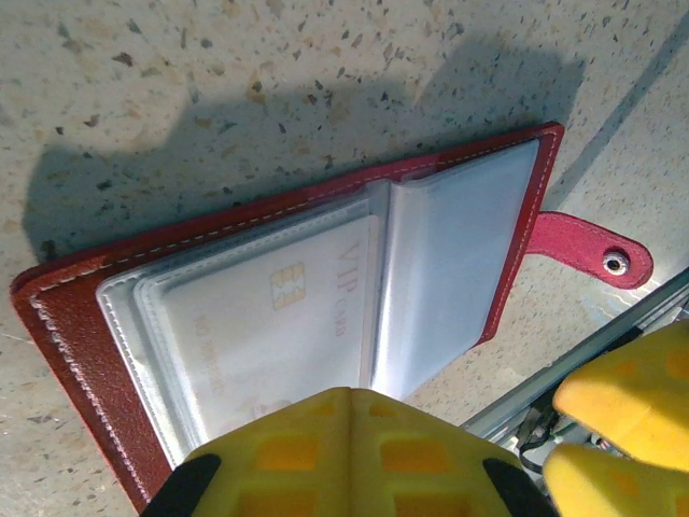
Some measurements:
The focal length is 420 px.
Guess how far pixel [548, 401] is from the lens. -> About 36.5 centimeters.
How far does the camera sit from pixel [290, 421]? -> 7.4 centimeters.
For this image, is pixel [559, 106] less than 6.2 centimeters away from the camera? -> No
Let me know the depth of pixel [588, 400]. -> Maybe 11.5 centimeters.
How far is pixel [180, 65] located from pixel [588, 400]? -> It's about 12.8 centimeters.
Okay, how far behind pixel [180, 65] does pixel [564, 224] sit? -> Around 9.2 centimeters, I think.
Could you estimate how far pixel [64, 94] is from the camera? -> About 6.3 centimeters from the camera.
